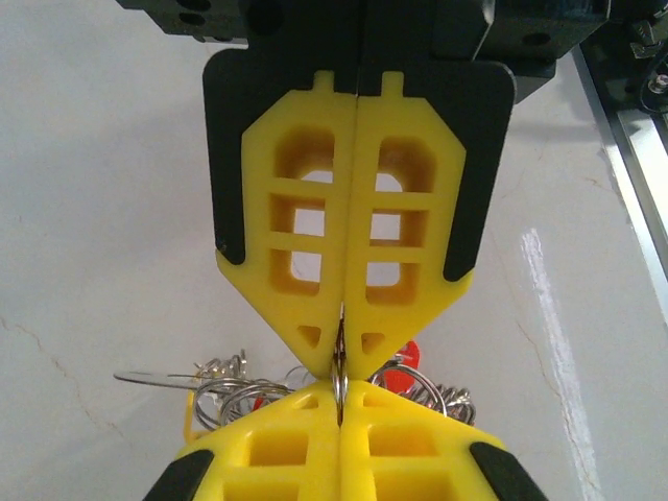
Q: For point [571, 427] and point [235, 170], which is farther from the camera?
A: point [571, 427]
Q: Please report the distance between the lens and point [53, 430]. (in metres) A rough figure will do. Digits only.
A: 0.26
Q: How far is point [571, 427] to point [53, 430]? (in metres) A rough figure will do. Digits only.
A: 0.32
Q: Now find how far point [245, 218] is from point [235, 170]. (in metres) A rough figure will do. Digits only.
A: 0.01
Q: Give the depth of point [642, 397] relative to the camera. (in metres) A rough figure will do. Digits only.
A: 0.23
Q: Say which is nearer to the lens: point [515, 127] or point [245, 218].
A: point [245, 218]
